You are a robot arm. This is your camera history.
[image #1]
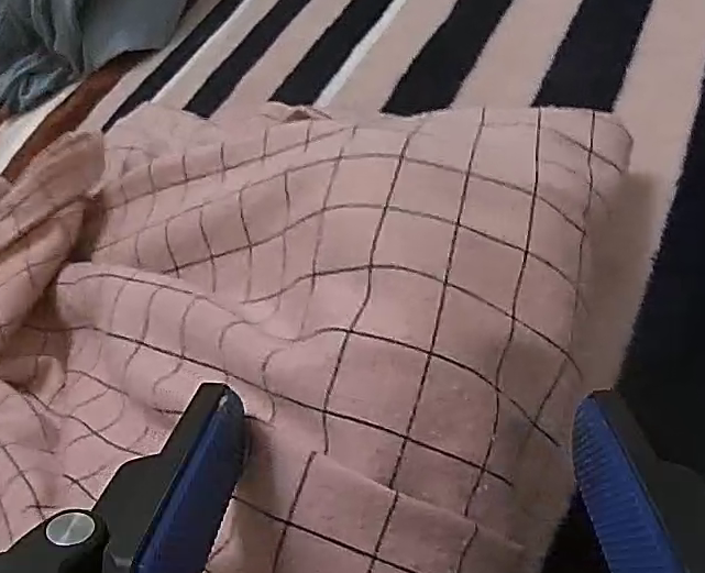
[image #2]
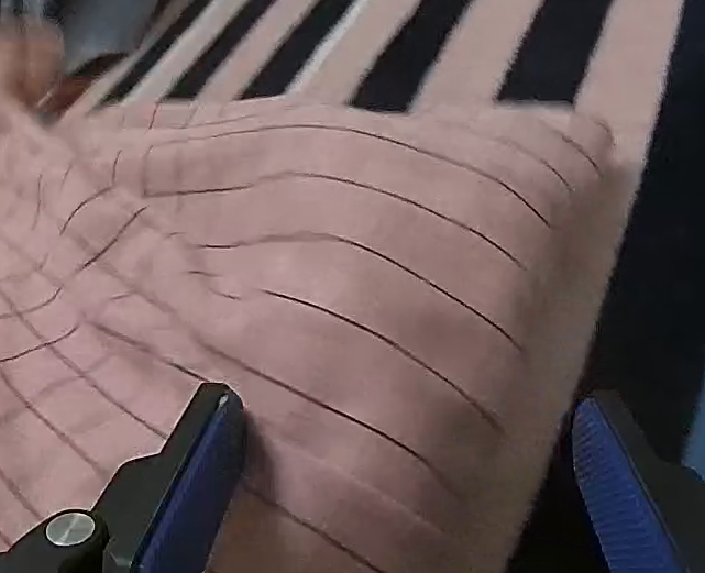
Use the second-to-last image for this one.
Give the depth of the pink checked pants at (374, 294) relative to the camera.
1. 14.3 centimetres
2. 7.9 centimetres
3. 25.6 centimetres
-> 1. 14.3 centimetres
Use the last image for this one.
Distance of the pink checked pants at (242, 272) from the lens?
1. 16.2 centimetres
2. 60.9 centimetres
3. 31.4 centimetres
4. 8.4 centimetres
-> 1. 16.2 centimetres
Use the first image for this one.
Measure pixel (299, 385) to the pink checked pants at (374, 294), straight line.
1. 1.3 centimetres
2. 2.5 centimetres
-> 2. 2.5 centimetres
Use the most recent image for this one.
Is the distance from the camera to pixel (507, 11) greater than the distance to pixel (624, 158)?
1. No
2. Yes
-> 2. Yes
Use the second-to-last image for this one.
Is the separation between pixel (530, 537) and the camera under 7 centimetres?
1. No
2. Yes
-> 1. No
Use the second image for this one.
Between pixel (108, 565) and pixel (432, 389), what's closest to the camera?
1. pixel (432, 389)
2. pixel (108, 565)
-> 2. pixel (108, 565)
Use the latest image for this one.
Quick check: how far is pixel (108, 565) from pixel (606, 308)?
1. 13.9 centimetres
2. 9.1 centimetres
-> 1. 13.9 centimetres
